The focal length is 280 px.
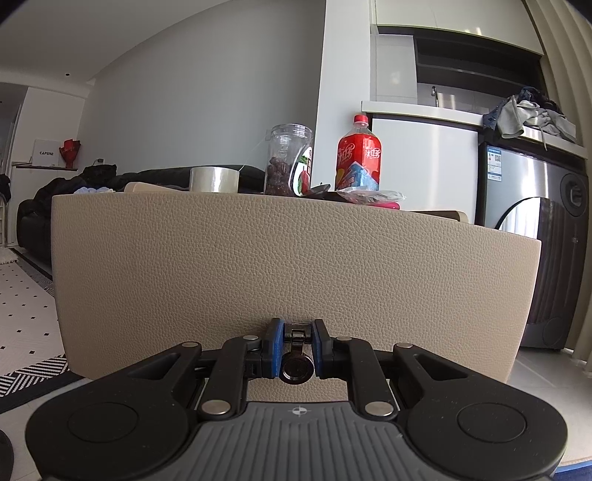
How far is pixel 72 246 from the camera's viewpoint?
0.142m

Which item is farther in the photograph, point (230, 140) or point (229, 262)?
point (230, 140)

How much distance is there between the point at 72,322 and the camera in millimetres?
150

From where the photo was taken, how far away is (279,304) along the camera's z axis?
14.8 cm

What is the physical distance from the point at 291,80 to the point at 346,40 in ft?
2.215

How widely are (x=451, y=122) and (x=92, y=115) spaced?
416.7 cm

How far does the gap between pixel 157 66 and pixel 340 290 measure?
3205 millimetres

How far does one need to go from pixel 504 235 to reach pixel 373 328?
11.0 cm

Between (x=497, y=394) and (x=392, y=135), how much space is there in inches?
44.71

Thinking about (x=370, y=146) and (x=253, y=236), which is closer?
(x=253, y=236)

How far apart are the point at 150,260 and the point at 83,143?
4289 millimetres

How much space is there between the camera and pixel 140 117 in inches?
87.42

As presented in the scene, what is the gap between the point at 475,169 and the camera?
0.874m

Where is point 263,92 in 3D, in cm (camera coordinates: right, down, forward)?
(-24.4, -125.3, 174.2)

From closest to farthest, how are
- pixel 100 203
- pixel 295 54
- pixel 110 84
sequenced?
pixel 100 203 → pixel 295 54 → pixel 110 84

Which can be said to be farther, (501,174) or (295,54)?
(295,54)

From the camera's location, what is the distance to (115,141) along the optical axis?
2.415 metres

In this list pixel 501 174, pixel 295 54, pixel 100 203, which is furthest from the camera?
pixel 295 54

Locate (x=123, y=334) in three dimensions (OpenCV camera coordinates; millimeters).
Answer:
(-113, 47, 151)

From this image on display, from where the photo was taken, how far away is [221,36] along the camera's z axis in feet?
5.806

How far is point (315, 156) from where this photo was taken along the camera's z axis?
4.032 feet

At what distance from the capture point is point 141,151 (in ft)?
7.379

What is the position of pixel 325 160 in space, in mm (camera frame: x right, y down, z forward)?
(132, -476, 1215)
